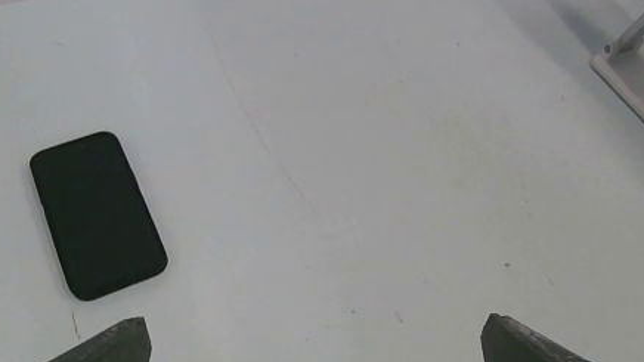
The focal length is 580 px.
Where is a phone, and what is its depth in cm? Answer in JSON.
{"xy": [108, 246], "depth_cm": 44.1}
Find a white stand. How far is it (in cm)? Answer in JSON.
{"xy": [637, 74], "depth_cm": 58.7}
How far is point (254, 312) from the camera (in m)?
0.43
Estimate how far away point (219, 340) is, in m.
0.42
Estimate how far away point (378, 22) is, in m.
0.61
